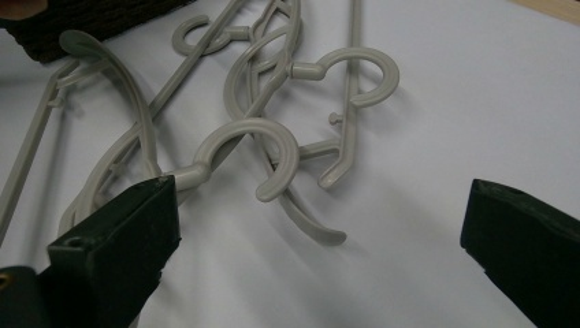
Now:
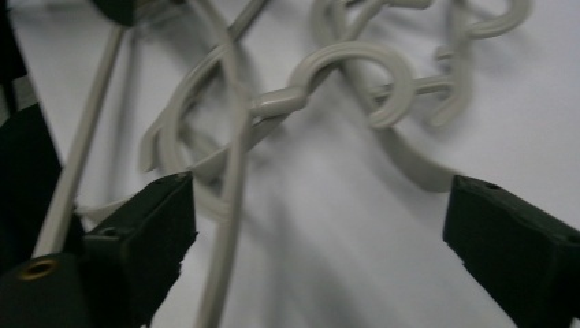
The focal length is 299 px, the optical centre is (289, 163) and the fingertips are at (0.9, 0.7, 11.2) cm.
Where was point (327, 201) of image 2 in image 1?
[236, 261]
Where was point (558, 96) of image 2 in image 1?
[432, 149]
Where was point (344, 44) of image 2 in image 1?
[242, 122]
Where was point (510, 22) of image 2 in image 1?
[383, 93]
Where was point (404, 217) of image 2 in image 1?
[303, 272]
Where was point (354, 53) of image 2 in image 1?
[251, 129]
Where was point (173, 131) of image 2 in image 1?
[89, 207]
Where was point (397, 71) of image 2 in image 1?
[285, 144]
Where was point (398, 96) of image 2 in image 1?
[282, 168]
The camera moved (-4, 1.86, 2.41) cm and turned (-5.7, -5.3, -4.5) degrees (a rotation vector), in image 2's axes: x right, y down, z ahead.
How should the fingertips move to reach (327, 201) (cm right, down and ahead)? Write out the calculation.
Same point in image 1: (236, 261)
Lens distortion: small
Without the rotation = (236, 261) rotated by (5.7, 5.3, 4.5) degrees = (259, 225)
Shift in x = 259 - 327 = -68 px
Pixels from centre = 259 - 289 = -30 px
Depth = (focal length * move right - pixels from centre * move ahead) / shift = (299 * (-4) - (-30) * 2.41) / (-68) = (-1196 - (-72.3)) / (-68) = -1123.7 / (-68) = 16.5 cm
Right of the camera = (x - centre x) * depth / focal length = (327 - 289) * 16.5 / 299 = 2.1 cm
Down from the camera = (y - centre y) * depth / focal length = (201 - 163) * 16.5 / 299 = 2.1 cm
From the fingertips = (right, down, depth) - fingertips = (2.1, 2.1, 16.5) - (0.9, 0.7, 11.2) = (1.2, 1.4, 5.3) cm
If I closed now, would that point be between the fingertips? no
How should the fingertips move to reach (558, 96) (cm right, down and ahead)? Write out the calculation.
Same point in image 1: (432, 149)
Lens distortion: small
Without the rotation = (432, 149) rotated by (5.7, 5.3, 4.5) degrees = (471, 131)
Shift in x = 471 - 558 = -87 px
Pixels from centre = 471 - 289 = 182 px
Depth = (focal length * move right - pixels from centre * move ahead) / shift = (299 * (-4) - 182 * 2.41) / (-87) = (-1196 - 438.62) / (-87) = -1634.62 / (-87) = 18.8 cm
Right of the camera: about 17.1 cm
Down from the camera: about -4.3 cm
From the fingertips = (right, down, depth) - fingertips = (17.1, -4.3, 18.8) - (0.9, 0.7, 11.2) = (16.2, -5.0, 7.6) cm
If I closed now, would that point be between the fingertips? no
